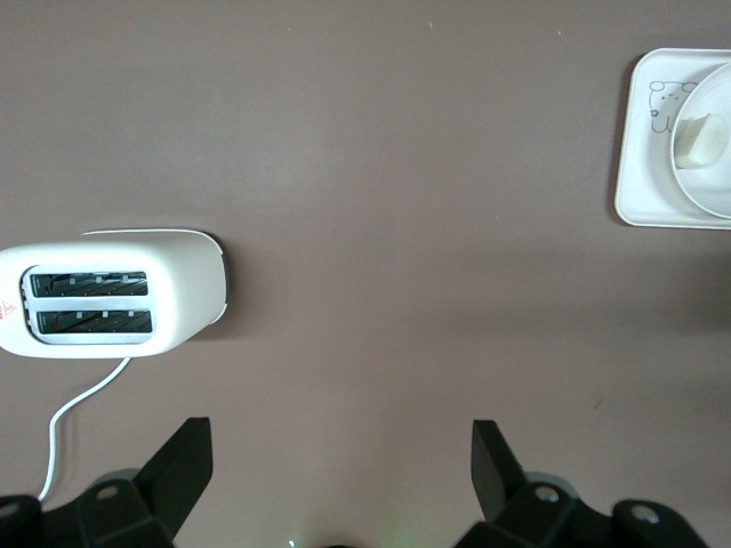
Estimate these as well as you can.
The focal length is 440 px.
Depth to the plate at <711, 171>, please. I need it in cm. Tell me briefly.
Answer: The plate at <711, 171> lies at roughly 58.1 centimeters from the camera.
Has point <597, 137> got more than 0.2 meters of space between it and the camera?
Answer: yes
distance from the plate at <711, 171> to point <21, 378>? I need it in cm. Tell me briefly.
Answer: Straight-line distance, the plate at <711, 171> to point <21, 378>: 102.0 centimeters.
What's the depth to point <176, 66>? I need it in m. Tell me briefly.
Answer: The depth of point <176, 66> is 0.575 meters.
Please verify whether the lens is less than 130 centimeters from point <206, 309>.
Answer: yes
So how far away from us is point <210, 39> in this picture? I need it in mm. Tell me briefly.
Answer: Point <210, 39> lies at roughly 568 millimeters from the camera.
